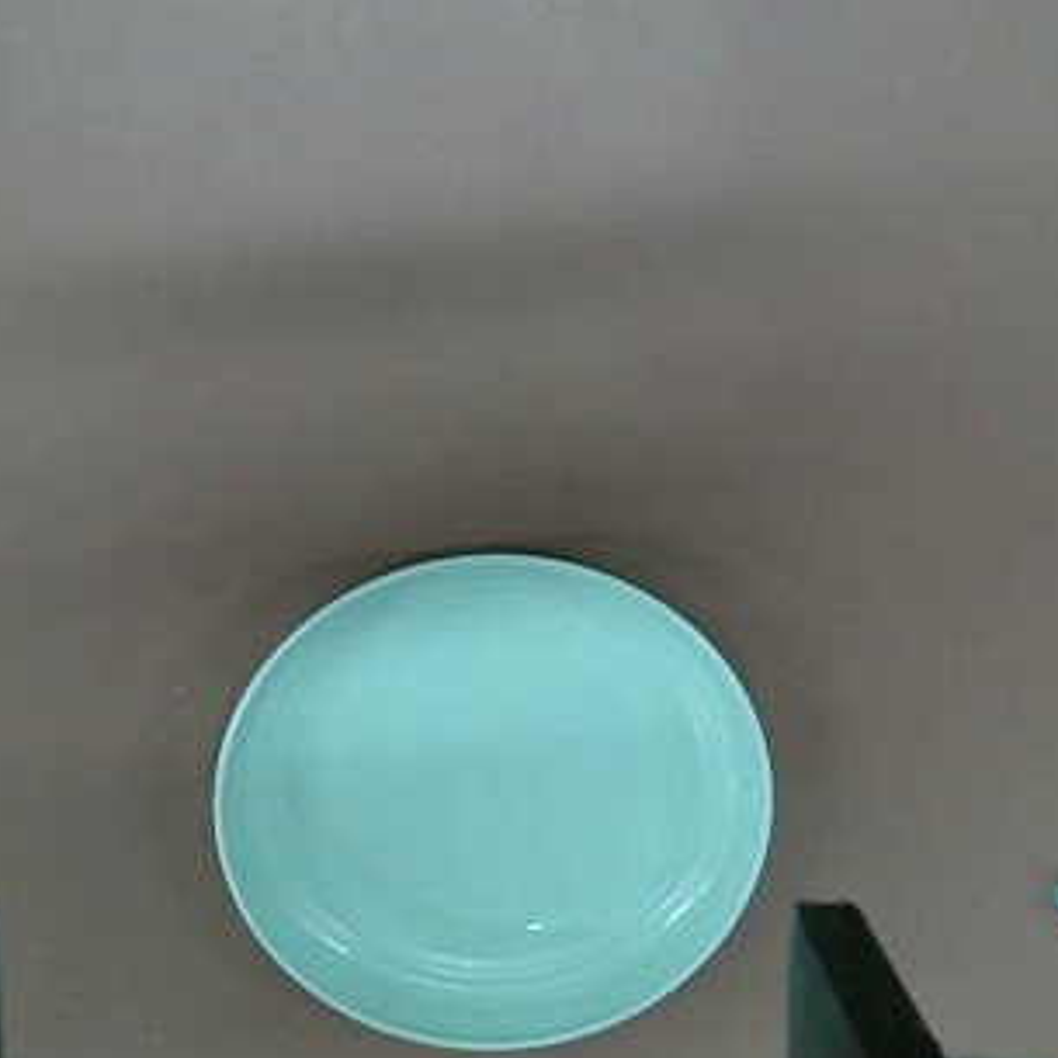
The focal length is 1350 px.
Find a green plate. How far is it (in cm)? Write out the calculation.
Position in the image: (497, 775)
Edge pixels: (216, 803), (771, 803)
Apparent size = 771 − 216 = 555 px
Physical size ≈ 19.6 cm
Depth = focal length × physical size ÷ apparent size = 1350 × 19.6 ÷ 555 = 47.7 cm
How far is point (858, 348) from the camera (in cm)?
45.9
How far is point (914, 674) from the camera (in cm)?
49.1
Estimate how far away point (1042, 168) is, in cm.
44.4
